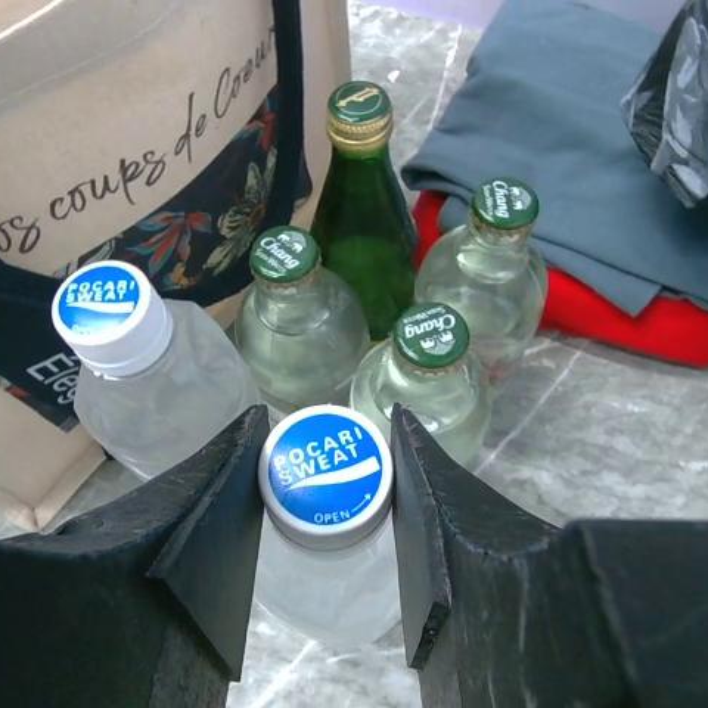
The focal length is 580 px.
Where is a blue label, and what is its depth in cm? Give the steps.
Pixel: (326, 468)
Edge pixels: (269, 469), (381, 469)
Span in pixels = 381 - 269 = 112 px
Actual span ≈ 2.4 cm
Distance from the camera = focal length * actual span / span in pixels = 580 * 2.4 / 112 = 12.4 cm
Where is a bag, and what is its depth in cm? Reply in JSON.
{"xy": [61, 133], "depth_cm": 19.9}
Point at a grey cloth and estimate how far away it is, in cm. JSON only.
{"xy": [533, 117], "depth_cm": 41.2}
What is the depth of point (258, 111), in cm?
28.5
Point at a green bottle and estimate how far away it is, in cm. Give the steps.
Pixel: (362, 227)
Edge pixels: (314, 221), (405, 203)
Span in pixels = sqrt((405 - 314)^2 + (221 - 203)^2) = 93 px
Actual span ≈ 4.7 cm
Distance from the camera = focal length * actual span / span in pixels = 580 * 4.7 / 93 = 29.3 cm
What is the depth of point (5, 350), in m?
0.241
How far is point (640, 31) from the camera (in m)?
0.455
